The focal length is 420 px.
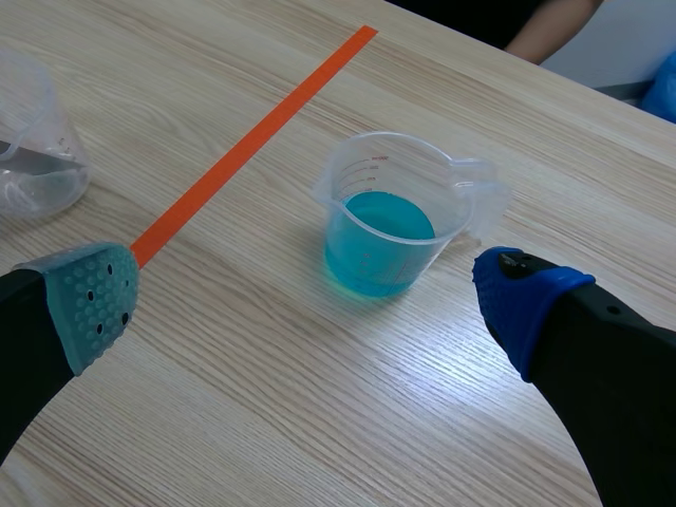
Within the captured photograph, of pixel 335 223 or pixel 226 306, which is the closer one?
pixel 335 223

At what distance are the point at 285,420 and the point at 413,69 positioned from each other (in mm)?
379

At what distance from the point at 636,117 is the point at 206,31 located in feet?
1.585

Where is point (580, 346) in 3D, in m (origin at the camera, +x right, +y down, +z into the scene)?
(0.045, 0.018, 0.078)

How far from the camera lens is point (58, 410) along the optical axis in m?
0.250

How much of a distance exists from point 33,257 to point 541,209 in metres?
0.413

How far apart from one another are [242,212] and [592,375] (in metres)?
0.294

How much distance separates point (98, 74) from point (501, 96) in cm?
41.2

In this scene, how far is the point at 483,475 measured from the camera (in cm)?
25.6

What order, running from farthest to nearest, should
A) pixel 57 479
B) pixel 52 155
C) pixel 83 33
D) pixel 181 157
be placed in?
pixel 83 33, pixel 181 157, pixel 52 155, pixel 57 479

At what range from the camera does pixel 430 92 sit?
0.435 meters

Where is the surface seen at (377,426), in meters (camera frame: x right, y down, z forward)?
(0.022, 0.113, 0.265)

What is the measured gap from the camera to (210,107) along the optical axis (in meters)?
0.391

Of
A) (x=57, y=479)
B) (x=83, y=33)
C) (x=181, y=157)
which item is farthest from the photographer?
(x=83, y=33)

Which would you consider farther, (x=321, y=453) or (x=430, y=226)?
(x=430, y=226)

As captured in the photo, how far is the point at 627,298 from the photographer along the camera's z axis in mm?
334

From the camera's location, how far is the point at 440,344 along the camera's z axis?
0.296 m

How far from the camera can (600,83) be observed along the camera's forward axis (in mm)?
1547

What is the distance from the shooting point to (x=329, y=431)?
260mm

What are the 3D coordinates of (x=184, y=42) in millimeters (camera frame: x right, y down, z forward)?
(-170, -221, 434)

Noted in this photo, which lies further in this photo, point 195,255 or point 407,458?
point 195,255

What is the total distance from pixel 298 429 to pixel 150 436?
8.9 cm

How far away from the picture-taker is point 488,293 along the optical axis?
10.7 cm
